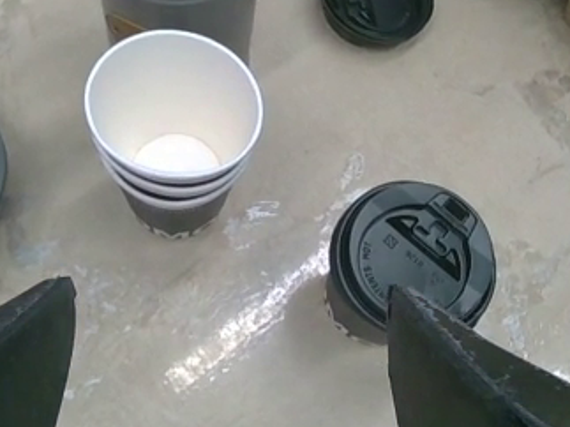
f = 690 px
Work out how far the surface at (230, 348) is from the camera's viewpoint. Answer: 456 millimeters
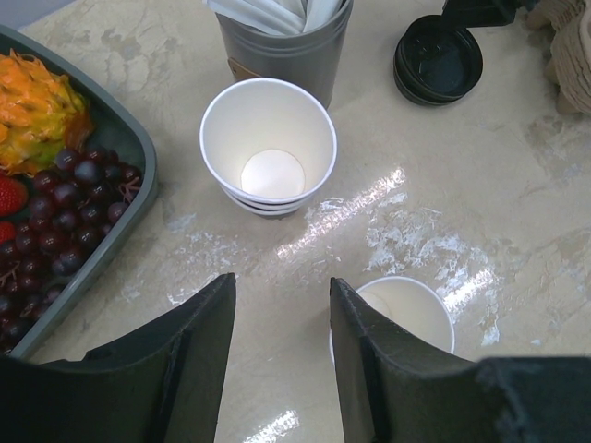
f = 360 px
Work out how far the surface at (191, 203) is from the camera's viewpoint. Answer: 374 millimeters
